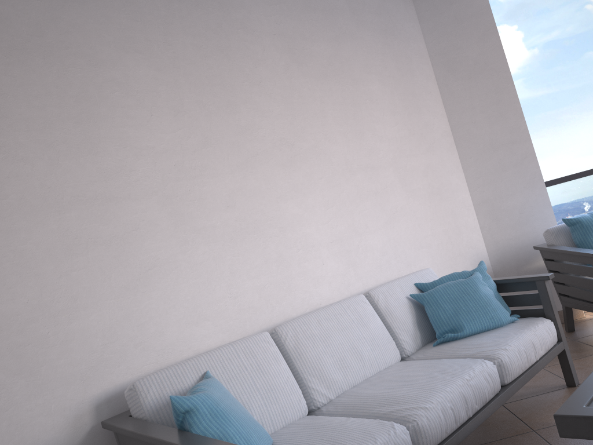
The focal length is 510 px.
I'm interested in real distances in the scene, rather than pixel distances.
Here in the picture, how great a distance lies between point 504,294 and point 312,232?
2017mm

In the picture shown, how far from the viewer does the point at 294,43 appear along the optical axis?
3.08 meters

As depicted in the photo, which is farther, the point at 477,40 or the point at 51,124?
the point at 477,40

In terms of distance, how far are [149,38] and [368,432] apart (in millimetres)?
1943

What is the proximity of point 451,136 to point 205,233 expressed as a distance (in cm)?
251

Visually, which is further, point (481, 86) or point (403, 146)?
point (481, 86)

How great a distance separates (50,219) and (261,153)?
1.13 metres

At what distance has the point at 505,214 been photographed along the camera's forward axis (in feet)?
13.3

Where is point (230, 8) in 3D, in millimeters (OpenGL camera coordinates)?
(-358, 1163, -2798)

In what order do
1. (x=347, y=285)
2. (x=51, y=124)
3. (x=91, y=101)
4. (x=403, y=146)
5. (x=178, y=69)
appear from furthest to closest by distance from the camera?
(x=403, y=146), (x=347, y=285), (x=178, y=69), (x=91, y=101), (x=51, y=124)

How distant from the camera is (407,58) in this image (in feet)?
12.9

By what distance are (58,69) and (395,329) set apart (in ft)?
6.49

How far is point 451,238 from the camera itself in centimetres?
375

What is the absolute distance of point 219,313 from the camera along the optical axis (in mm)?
2310

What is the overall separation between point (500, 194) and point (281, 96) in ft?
6.95

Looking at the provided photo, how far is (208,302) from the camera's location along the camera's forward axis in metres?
2.29

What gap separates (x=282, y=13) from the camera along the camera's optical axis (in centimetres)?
307

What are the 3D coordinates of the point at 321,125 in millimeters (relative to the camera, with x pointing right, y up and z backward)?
(151, 581, -3075)

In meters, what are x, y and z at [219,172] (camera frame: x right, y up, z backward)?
(-0.37, 0.24, -2.49)

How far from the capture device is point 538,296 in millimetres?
2786

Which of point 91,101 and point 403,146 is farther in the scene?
point 403,146

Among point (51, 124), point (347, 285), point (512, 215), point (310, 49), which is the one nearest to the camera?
point (51, 124)

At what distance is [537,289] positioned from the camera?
2784 millimetres
